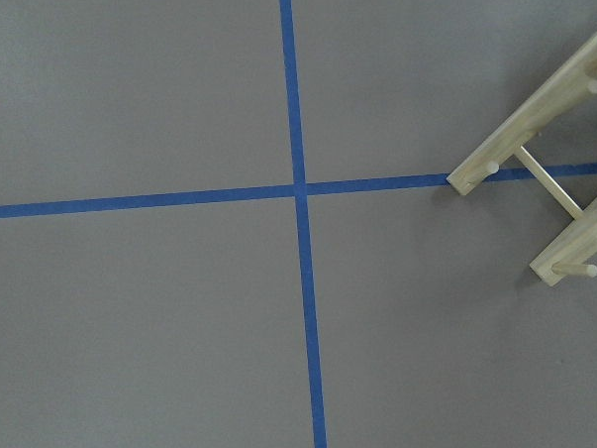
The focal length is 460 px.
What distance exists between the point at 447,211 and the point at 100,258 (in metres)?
0.281

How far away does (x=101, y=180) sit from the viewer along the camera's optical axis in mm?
364

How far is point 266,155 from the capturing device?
0.373m

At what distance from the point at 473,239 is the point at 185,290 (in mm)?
237

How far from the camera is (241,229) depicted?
1.209 ft

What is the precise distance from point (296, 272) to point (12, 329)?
8.91 inches

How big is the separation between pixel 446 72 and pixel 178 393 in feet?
1.108

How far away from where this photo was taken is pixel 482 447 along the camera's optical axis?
0.372m

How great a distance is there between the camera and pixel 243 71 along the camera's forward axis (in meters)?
0.375

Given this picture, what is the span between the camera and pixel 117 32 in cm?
37.1

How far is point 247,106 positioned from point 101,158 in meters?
0.123

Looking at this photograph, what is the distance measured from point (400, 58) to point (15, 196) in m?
0.329

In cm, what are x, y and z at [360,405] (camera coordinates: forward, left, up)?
(36.8, -5.0, -14.6)

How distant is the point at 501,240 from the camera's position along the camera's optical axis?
1.249 ft

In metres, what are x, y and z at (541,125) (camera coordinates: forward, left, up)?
(0.350, -0.183, 0.074)

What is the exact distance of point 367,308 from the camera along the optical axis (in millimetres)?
372

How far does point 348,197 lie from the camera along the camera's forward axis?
0.375 m

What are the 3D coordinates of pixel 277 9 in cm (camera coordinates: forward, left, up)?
(37.9, 1.7, 17.5)
